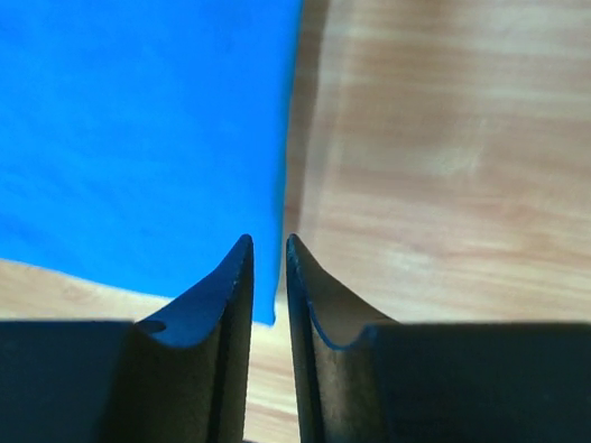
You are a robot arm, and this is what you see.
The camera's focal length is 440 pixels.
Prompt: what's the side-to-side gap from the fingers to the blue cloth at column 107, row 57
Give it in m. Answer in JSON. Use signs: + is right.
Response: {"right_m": -0.055}

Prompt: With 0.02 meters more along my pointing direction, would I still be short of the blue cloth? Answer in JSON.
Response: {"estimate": true}

